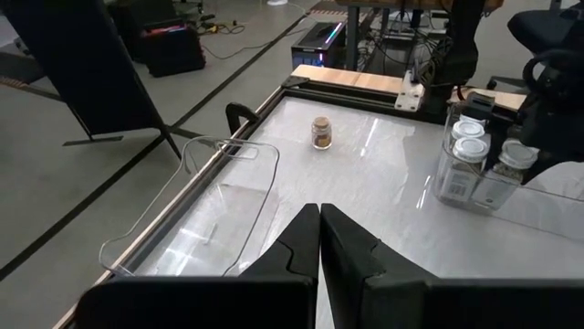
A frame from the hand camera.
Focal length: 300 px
Tell which is farther away: the spot at [218, 58] or the spot at [44, 290].
=> The spot at [218, 58]
How far off is the spot at [449, 143] from whoever took this picture (metres)?
=> ~0.46 m
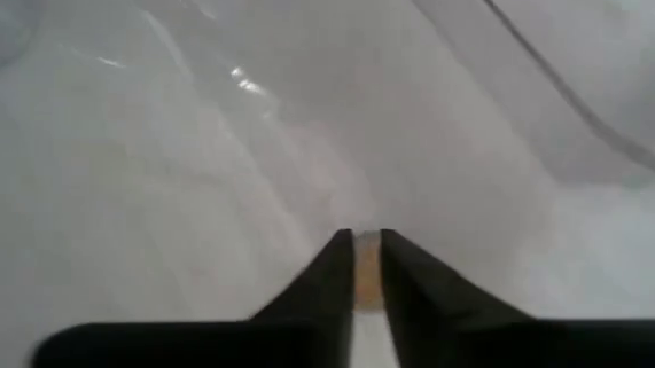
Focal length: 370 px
How far off is the spot at [52, 190] from whoever took this picture (metres)?
=> ~0.29 m
